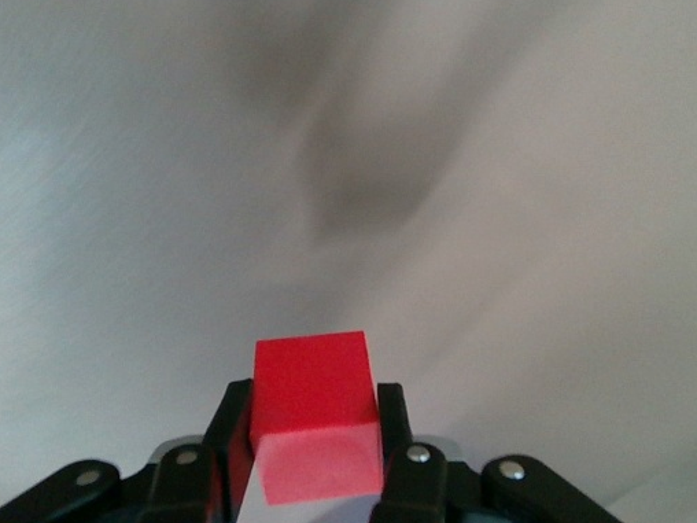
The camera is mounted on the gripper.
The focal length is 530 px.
**Question:** Would the red cube at <314, 424> go between two walls 6 centimetres apart? Reply YES or NO.
**Answer:** YES

**Question:** For this image, determine the depth of the red cube at <314, 424>. Round it. Say it as you would aloud.
**Answer:** Fourteen centimetres

